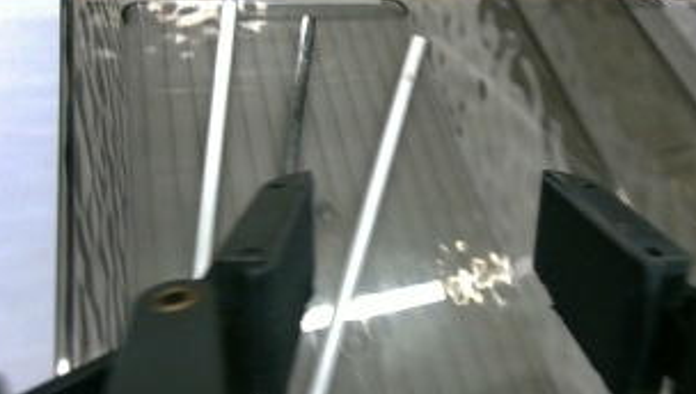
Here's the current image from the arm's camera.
The real-world distance between the thin rod at (367, 221) and point (28, 161) is approximately 5 inches.
Measured in 3D, the distance from point (147, 35) to point (58, 150) is 5 inches.
Taking depth into account, point (619, 214) and point (124, 159) are 7 inches apart.
Seen from the camera, the thin rod at (367, 221) lies at a depth of 8 inches.
The estimated depth of point (124, 159) from the camera is 8 inches.
